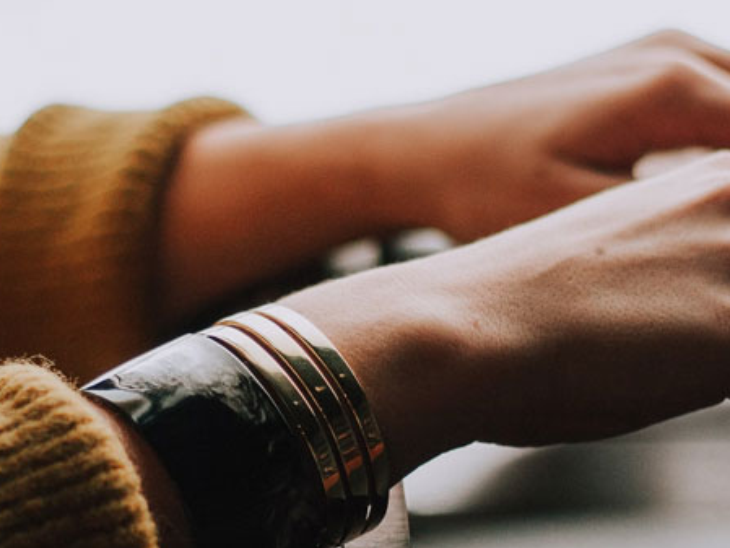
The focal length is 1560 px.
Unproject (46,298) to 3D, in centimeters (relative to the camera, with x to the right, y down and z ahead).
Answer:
(-15, 1, 74)

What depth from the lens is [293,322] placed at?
52cm

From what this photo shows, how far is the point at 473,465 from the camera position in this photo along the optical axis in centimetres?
55

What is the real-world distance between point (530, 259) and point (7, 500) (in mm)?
212

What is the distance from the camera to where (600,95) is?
2.33 ft

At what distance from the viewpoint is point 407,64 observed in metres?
1.29

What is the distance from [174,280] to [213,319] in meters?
0.03

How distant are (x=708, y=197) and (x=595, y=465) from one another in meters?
0.11

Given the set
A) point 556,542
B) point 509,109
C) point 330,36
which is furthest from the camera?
point 330,36

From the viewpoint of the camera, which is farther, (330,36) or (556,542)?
(330,36)

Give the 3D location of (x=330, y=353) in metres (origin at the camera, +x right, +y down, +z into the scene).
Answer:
(-0.01, 0.03, 0.51)

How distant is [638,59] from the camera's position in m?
0.73

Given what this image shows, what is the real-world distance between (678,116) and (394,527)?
259mm

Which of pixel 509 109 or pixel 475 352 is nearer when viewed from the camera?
pixel 475 352

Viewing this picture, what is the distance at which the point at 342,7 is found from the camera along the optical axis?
1.28 m

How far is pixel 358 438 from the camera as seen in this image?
50cm

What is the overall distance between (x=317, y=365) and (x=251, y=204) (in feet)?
0.82

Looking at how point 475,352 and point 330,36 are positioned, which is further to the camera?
point 330,36

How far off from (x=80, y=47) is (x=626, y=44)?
2.12ft

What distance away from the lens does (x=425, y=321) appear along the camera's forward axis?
1.73 ft

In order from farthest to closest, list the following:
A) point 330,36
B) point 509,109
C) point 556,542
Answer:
point 330,36
point 509,109
point 556,542

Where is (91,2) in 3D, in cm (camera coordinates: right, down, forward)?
(-23, -22, 128)

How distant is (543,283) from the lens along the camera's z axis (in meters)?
0.55
